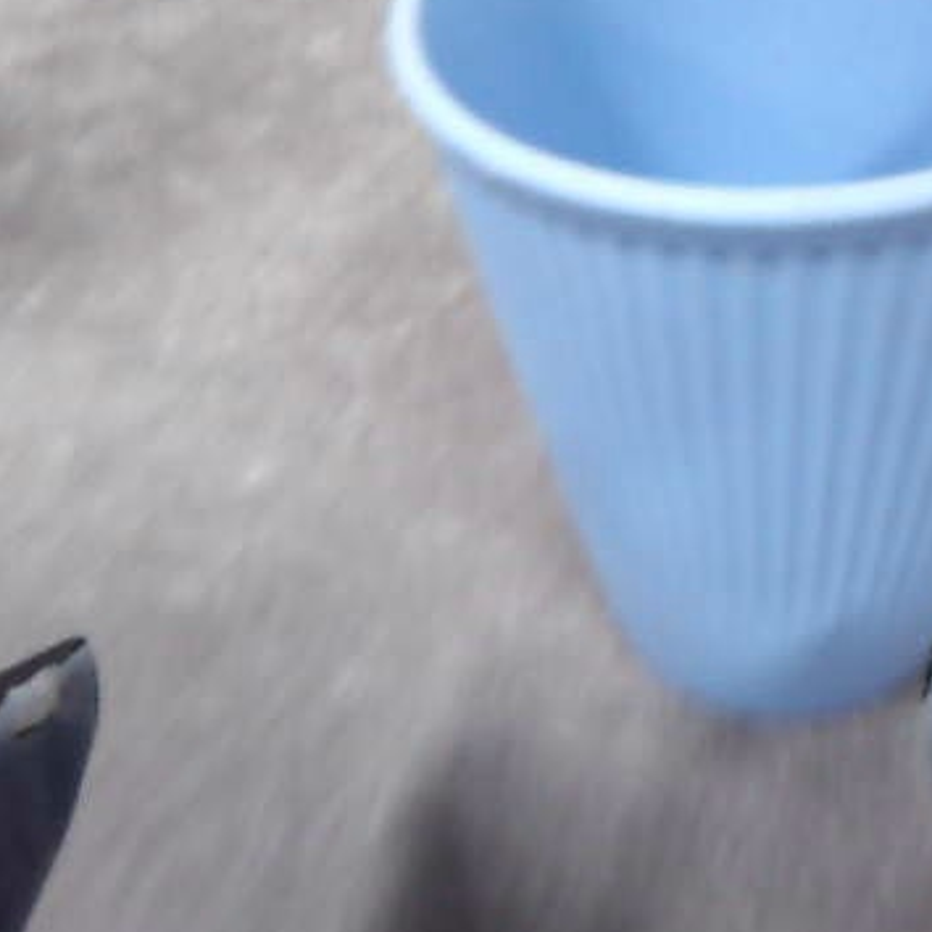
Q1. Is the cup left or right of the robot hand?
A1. right

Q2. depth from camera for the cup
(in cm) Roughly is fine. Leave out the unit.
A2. 10

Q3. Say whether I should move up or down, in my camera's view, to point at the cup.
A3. up

